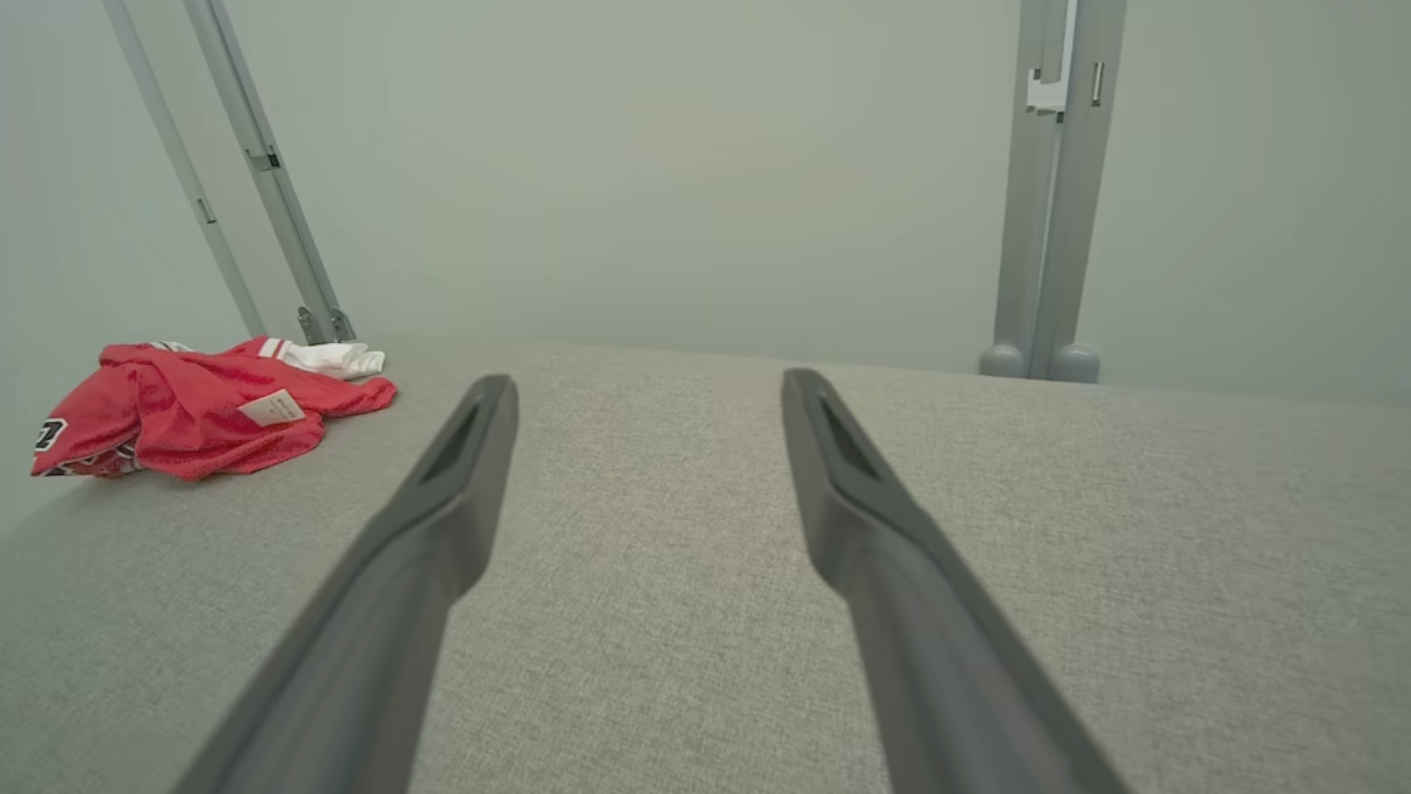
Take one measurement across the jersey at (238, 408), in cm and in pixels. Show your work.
Physical size ≈ 22.4 cm
Endpoints: (51, 417), (390, 401)
Size in pixels = √((390 - 51)² + (417 - 401)²) = 339 px
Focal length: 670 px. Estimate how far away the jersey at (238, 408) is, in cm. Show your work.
Depth = focal length × physical size / size in pixels = 670 × 22.4 / 339 = 44.3 cm
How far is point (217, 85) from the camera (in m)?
0.95
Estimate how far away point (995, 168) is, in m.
0.61
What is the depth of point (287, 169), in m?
1.01
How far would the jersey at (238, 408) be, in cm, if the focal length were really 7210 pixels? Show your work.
Depth = focal length × physical size / size in pixels = 7210 × 22.4 / 339 = 476.4 cm
